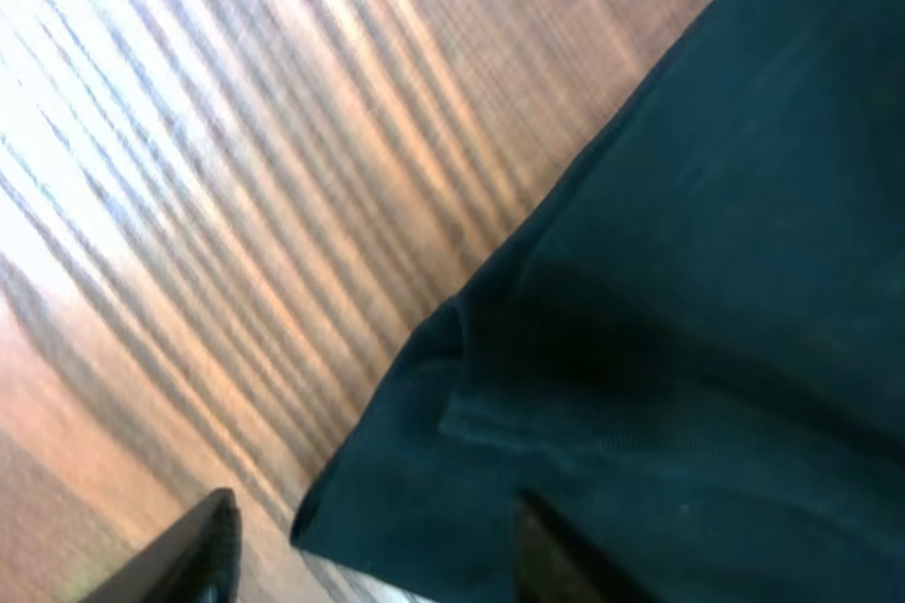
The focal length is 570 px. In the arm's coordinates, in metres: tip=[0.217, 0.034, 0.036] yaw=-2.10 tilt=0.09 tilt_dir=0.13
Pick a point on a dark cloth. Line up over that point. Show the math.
Dark cloth: at (672, 370)
Spot straight below the gripper: (386, 379)
Gap right in the picture ≈ 0.067 m
Gap up in the picture ≈ 0.006 m
Picture right, in the arm's axes = (cos(yaw), sin(yaw)) = (cos(-2.10), sin(-2.10)) = (-0.505, -0.863)
Picture up, in the arm's axes = (-sin(yaw), cos(yaw)) = (0.863, -0.505)
Move = gap right × picture right + gap up × picture up = 0.067 × (-0.505, -0.863) + 0.006 × (0.863, -0.505) = (-0.029, -0.061) m
New position = tip + move = (0.217, 0.034) + (-0.029, -0.061) = (0.188, -0.027) m
Distance to move = √((-0.029)² + (-0.061)²) = 0.068 m
Lined up before the move (within 0.02 m)? 0.068 ≥ 0.02, so no
